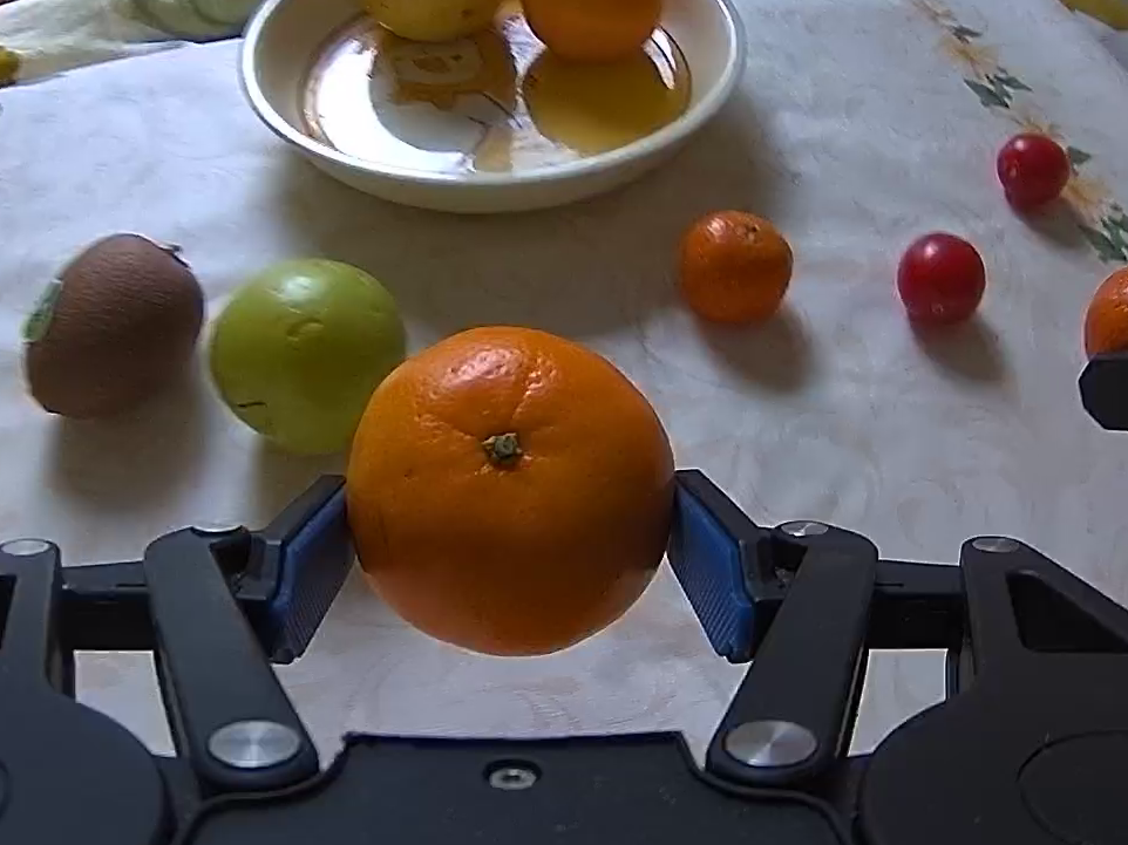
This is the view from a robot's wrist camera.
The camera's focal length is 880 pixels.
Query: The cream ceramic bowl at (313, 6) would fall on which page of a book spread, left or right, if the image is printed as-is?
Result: left
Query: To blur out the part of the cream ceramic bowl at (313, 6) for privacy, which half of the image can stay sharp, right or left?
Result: right
